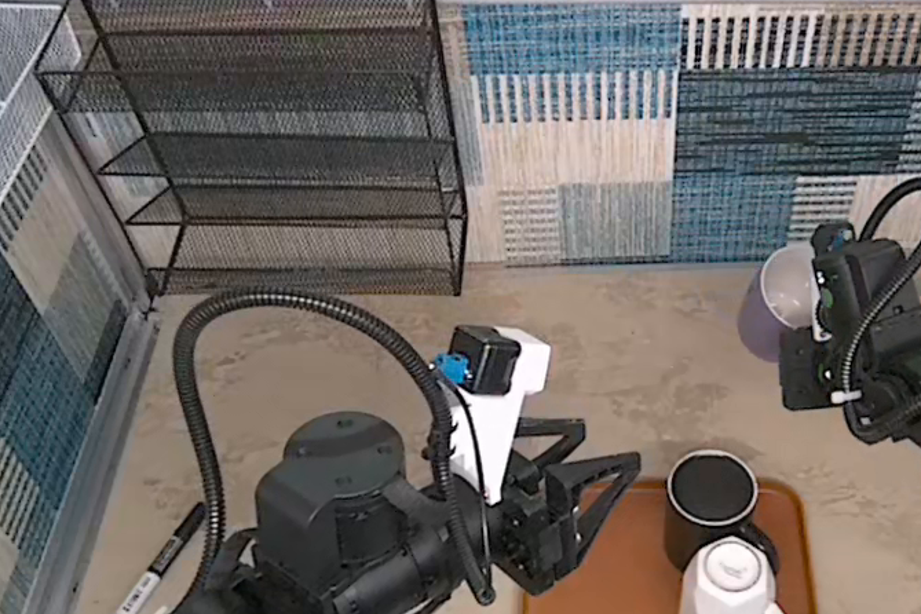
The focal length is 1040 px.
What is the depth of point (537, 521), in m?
0.563
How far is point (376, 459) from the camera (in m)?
0.498
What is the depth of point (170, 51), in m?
1.040
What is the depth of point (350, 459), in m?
0.497
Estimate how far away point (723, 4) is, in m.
1.020
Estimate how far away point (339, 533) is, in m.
0.492
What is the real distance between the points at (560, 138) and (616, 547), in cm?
44.9
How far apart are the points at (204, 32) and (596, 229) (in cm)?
46.8
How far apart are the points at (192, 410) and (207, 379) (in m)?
0.639
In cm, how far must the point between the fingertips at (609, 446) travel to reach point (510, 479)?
9.6
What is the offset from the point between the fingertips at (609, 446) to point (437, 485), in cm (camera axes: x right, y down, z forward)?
-9.4, 1.4, -9.3
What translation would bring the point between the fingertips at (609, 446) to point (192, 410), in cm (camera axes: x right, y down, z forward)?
-21.5, -2.7, -12.1
